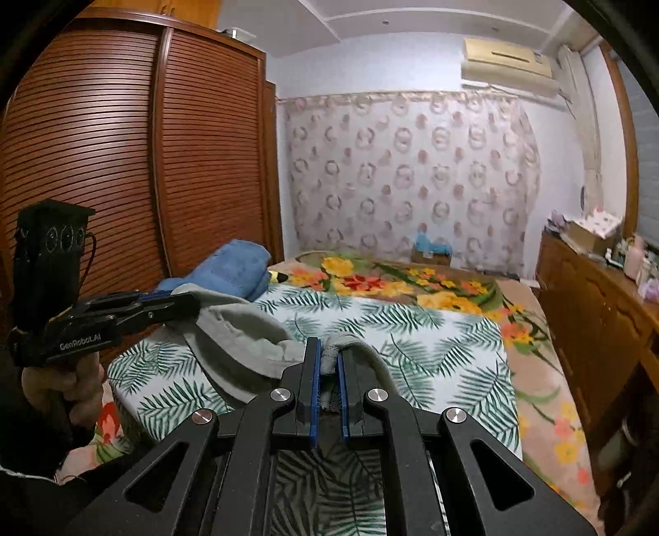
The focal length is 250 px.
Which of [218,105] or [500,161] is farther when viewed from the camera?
[500,161]

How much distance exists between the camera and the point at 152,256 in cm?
87.7

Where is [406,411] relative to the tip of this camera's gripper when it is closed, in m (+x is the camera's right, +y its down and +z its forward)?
(0.025, 0.004, -0.057)

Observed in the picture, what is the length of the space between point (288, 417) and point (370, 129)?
7.922 feet

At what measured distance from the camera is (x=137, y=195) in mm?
760

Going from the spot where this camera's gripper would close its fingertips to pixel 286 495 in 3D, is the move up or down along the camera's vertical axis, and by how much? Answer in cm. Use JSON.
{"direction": "down", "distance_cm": 21.6}

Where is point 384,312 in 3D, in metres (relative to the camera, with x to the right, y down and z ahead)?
(0.138, 0.067, 0.594)

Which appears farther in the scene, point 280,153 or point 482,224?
point 280,153

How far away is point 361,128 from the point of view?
2011 mm

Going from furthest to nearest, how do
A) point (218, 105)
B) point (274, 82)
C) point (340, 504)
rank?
point (274, 82) → point (218, 105) → point (340, 504)

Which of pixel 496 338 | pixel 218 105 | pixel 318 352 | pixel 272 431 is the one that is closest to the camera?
pixel 272 431

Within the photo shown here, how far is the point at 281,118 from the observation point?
223.3 centimetres

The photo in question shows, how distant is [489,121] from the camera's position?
1.522 metres

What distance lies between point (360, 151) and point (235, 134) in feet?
4.220

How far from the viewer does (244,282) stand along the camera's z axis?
0.595 meters

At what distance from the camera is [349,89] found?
6.224 feet

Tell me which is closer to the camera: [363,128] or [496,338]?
[496,338]

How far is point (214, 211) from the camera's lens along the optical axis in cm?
114.6

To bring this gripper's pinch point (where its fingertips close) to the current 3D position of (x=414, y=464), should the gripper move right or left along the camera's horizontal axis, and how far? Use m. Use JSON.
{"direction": "right", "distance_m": 0.022}

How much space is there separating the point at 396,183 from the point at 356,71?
46.92 inches

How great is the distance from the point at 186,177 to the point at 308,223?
5.565 feet

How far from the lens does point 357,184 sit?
222.8 cm

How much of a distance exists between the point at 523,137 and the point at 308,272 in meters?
2.129

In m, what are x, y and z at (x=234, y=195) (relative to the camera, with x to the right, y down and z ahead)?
(-0.481, -0.469, 1.260)

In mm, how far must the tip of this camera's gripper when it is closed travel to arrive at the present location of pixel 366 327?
430

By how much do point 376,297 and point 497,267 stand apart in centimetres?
148.3

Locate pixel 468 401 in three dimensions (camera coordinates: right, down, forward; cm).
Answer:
(22.9, 18.8, 33.8)
